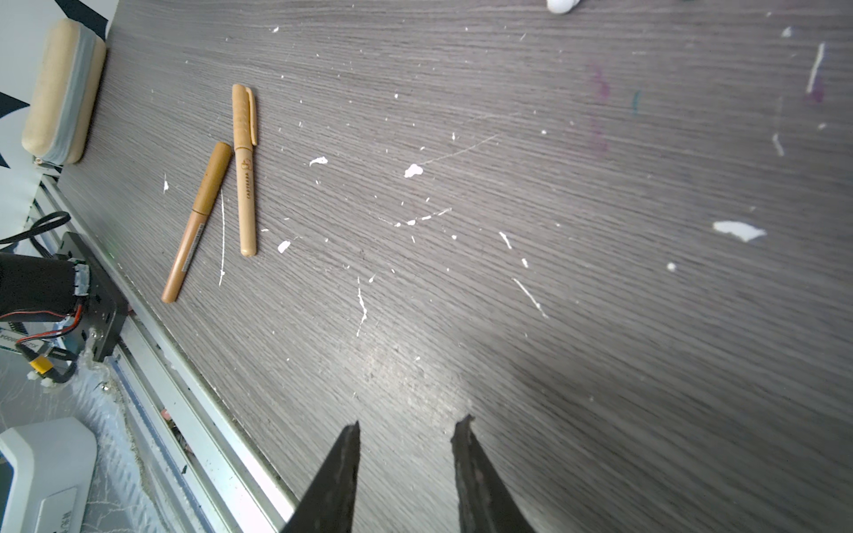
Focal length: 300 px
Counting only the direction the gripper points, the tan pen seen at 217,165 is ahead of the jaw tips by 0.195 meters.
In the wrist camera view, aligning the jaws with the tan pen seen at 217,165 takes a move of 0.153 meters to the left and 0.048 meters up.
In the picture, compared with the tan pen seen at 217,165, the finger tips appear lower.
